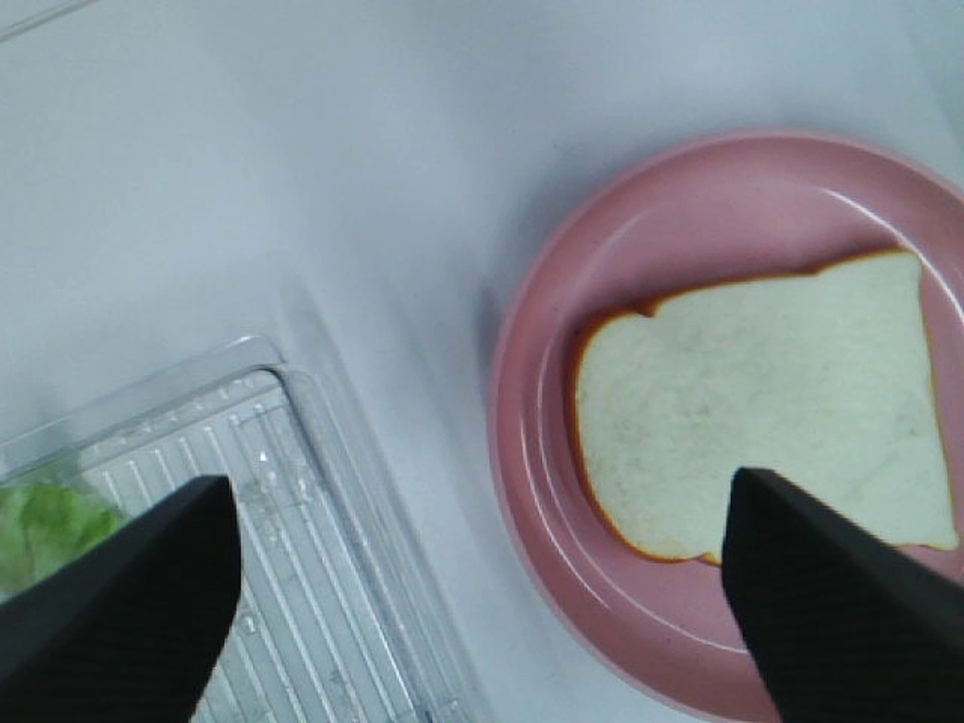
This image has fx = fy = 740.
Input: Which way, up or down in the wrist camera picture, should the jaws move so they point straight at the plate seen at (744,204)?
Output: up
Input: In the photo, does the plate seen at (744,204) appear to the left of the hand?
Output: no
